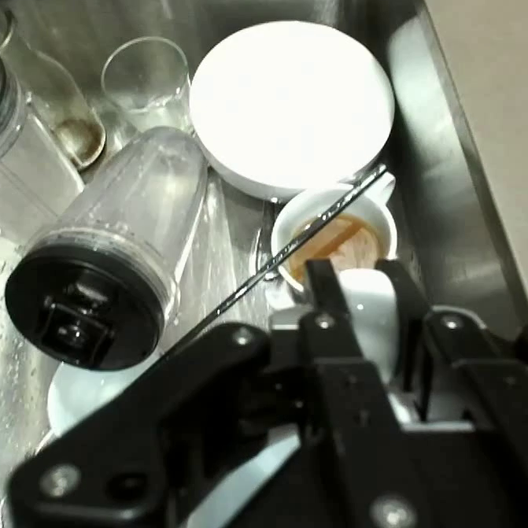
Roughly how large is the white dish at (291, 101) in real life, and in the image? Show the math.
Real size: about 15.8 cm
Opposite edges: (199, 136), (386, 75)
Size in pixels = sqrt((386 - 199)^2 + (136 - 75)^2) = 197 px
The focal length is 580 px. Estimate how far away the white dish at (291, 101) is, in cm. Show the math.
Depth = focal length * real size / size in pixels = 580 * 15.8 / 197 = 46.5 cm
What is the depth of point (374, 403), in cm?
9.3
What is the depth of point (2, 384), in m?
0.46
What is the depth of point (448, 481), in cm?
8.4
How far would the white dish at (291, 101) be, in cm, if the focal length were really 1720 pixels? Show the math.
Depth = focal length * real size / size in pixels = 1720 * 15.8 / 197 = 137.9 cm
